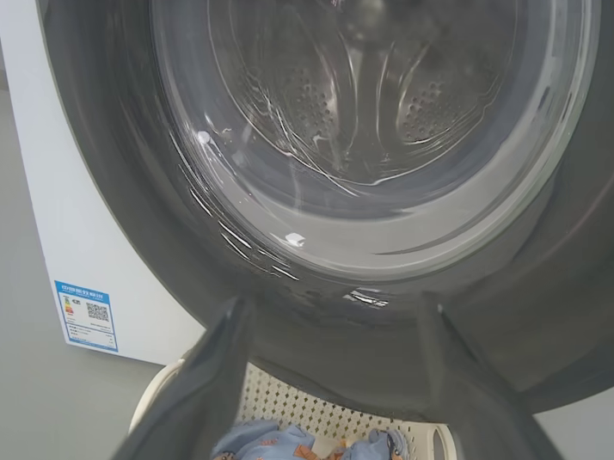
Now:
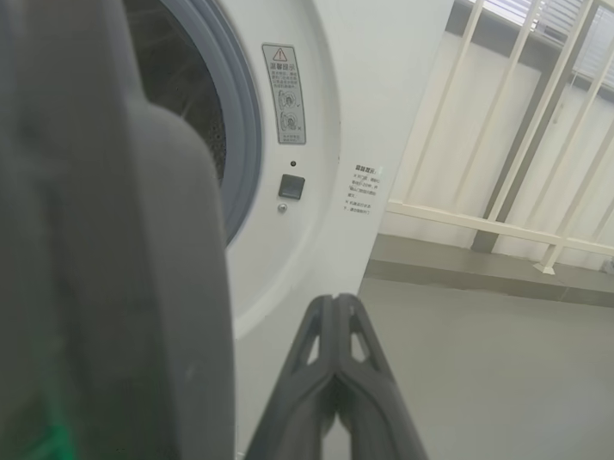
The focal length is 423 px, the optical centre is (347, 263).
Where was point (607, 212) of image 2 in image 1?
out of view
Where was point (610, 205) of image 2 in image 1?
out of view
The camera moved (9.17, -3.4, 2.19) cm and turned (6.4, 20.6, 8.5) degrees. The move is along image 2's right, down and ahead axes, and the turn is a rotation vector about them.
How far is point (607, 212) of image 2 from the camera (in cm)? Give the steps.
Match in image 1: out of view, so can't triangulate
Depth by eye ≈ 170.5 cm
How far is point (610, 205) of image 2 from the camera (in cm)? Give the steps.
Match in image 1: out of view, so can't triangulate
Depth by eye ≈ 169.2 cm
